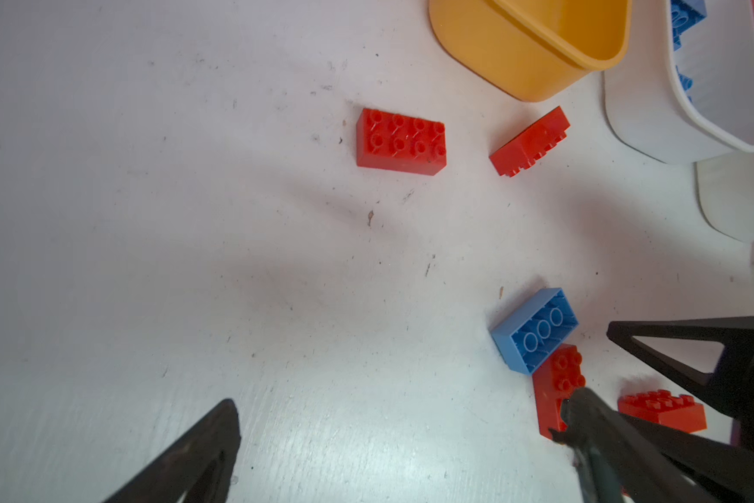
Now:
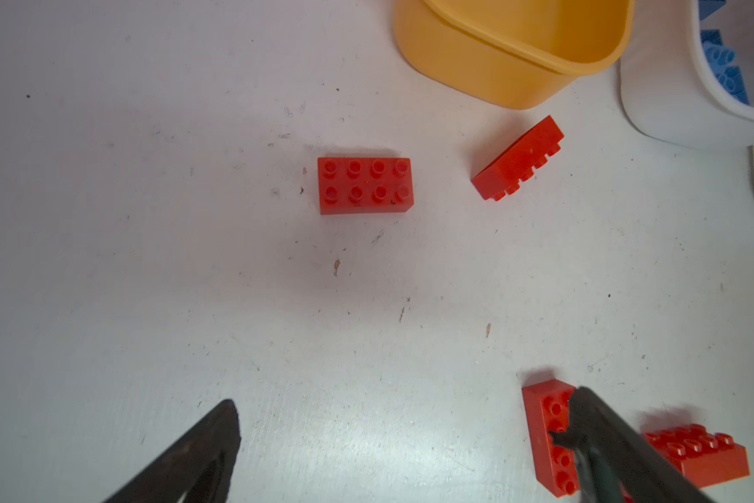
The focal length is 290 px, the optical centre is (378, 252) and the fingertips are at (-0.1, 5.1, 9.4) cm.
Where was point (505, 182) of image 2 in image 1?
[525, 156]
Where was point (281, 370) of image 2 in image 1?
[314, 311]
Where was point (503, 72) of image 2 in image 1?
[524, 60]
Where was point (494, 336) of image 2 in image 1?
[505, 298]
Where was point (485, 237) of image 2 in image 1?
[500, 208]
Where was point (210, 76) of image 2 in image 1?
[258, 17]
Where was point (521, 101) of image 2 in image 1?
[532, 93]
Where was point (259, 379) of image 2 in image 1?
[292, 318]
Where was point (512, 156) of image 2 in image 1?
[529, 135]
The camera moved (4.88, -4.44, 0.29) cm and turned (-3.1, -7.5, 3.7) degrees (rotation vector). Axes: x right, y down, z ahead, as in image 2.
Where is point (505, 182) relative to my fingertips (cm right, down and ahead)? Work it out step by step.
Same point in image 1: (525, 156)
Lens distortion: small
Without the rotation = (525, 156) rotated by (3.1, 7.5, -3.7) degrees = (572, 118)
Parallax in x = 572 − 505 = 67 px
Pixels from centre = 572 − 378 = 194 px
Depth = (focal length × move right − pixels from centre × move ahead) ÷ parallax = (290 × 4.88 − 194 × 0.29) ÷ 67 = (1415.2 − 56.26) ÷ 67 = 1358.94 ÷ 67 = 20.3 cm
Right of the camera ≈ 8.9 cm
Down from the camera ≈ -4.6 cm
From the fingertips = (right, down, depth) − fingertips = (8.9, -4.6, 20.3) − (-0.1, 5.1, 9.4) = (9.0, -9.7, 10.9) cm
If I closed now, would that point be between the fingertips? no
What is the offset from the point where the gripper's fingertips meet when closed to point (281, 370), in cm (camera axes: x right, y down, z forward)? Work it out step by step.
Same point in image 1: (314, 311)
Lens distortion: small
Without the rotation = (314, 311) rotated by (3.1, 7.5, -3.7) degrees = (357, 297)
Parallax in x = 357 − 281 = 76 px
Pixels from centre = 357 − 378 = -21 px
Depth = (focal length × move right − pixels from centre × move ahead) ÷ parallax = (290 × 4.88 − (-21) × 0.29) ÷ 76 = (1415.2 − (-6.09)) ÷ 76 = 1421.29 ÷ 76 = 18.7 cm
Right of the camera ≈ -6.3 cm
Down from the camera ≈ 7.1 cm
From the fingertips = (right, down, depth) − fingertips = (-6.3, 7.1, 18.7) − (-0.1, 5.1, 9.4) = (-6.2, 2.0, 9.3) cm
If I closed now, would that point be between the fingertips? no
